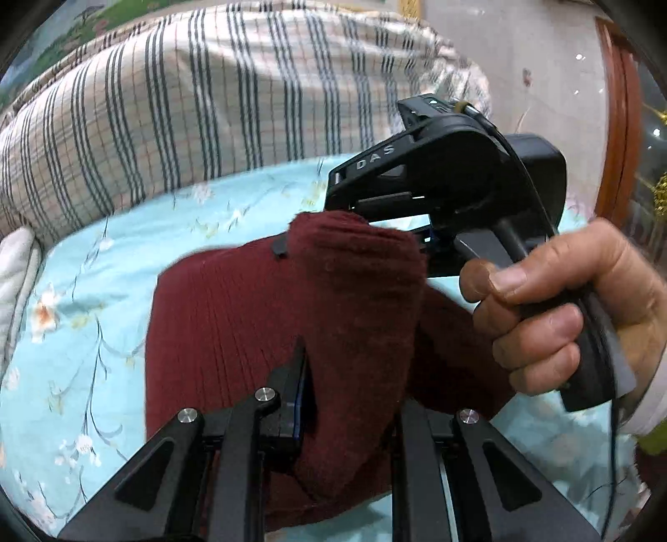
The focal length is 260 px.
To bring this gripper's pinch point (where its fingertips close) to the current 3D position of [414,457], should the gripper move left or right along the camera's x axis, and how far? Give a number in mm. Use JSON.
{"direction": "right", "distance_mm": 22}

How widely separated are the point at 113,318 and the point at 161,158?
280mm

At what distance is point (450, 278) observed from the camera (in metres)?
0.26

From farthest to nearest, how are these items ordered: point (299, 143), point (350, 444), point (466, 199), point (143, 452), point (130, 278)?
point (299, 143), point (130, 278), point (466, 199), point (350, 444), point (143, 452)

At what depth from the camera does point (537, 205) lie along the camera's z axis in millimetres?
89

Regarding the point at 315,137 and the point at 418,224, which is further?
the point at 315,137

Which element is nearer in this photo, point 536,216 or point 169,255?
point 536,216

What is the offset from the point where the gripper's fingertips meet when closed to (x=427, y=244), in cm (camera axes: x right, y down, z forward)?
(6.6, -5.8, 3.0)

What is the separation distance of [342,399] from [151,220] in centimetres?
41.8

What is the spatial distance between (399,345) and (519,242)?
3.01 inches

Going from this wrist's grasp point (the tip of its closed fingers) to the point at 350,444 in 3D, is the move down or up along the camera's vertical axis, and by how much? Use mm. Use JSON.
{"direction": "down", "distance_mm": 21}

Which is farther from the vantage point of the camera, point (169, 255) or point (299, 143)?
point (299, 143)

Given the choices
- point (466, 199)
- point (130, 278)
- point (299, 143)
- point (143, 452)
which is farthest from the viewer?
point (299, 143)

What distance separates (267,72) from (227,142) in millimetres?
149

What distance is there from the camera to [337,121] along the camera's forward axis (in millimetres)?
441

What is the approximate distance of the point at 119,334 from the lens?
0.684 ft

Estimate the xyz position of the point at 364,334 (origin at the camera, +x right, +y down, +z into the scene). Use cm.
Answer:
(1.1, 1.7, 7.9)

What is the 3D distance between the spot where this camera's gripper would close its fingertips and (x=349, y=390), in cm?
5.3

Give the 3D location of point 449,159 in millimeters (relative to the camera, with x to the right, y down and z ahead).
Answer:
(51, -50, 90)

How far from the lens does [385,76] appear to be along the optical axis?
43.4 cm

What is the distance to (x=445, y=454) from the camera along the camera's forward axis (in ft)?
0.21

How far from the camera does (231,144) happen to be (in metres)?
0.38

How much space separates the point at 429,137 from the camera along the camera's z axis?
0.09m

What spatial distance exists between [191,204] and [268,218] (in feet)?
0.47

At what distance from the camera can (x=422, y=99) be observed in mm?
125

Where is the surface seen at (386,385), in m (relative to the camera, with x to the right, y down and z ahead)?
(0.019, 0.034, 0.077)

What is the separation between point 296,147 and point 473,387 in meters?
0.46
